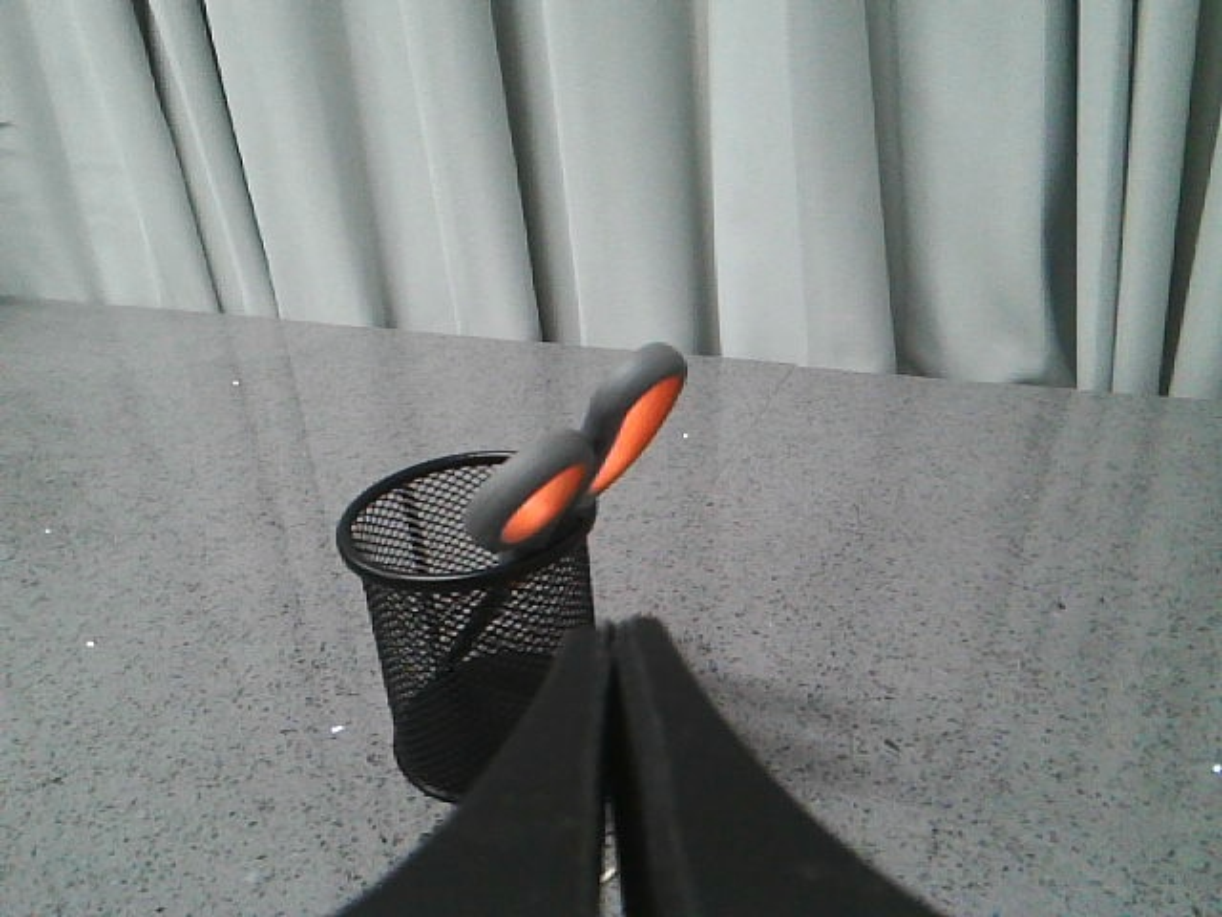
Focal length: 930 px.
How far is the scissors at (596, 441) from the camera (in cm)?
24.8
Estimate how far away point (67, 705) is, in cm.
39.2
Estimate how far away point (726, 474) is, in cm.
53.4
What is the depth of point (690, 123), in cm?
67.0
